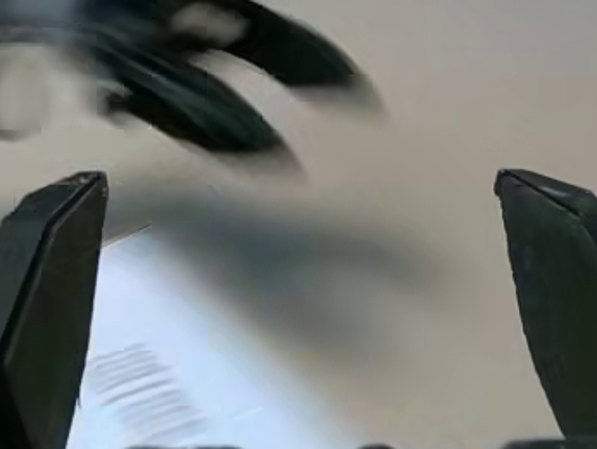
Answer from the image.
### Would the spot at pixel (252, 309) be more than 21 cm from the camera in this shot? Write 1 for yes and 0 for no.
1

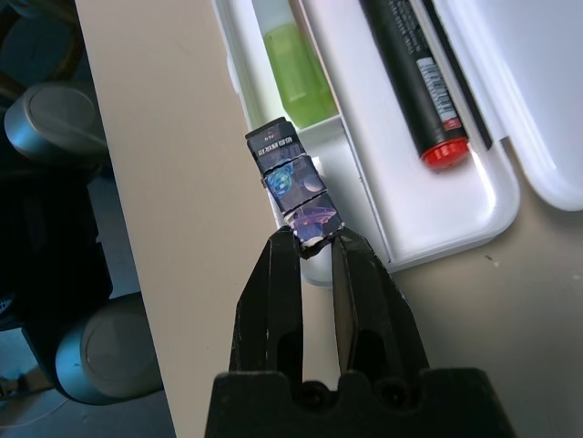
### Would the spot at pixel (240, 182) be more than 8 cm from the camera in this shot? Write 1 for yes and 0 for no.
1

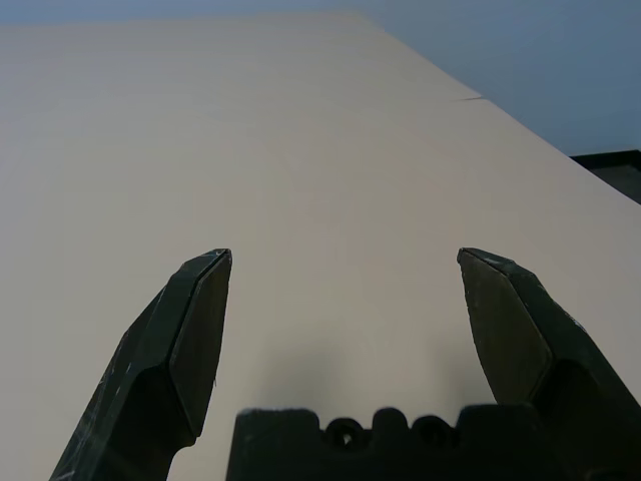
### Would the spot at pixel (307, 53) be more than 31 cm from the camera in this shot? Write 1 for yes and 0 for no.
1

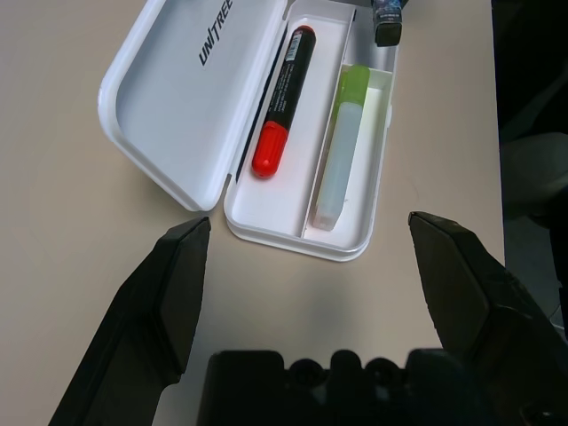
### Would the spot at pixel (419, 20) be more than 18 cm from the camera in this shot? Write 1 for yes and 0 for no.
1

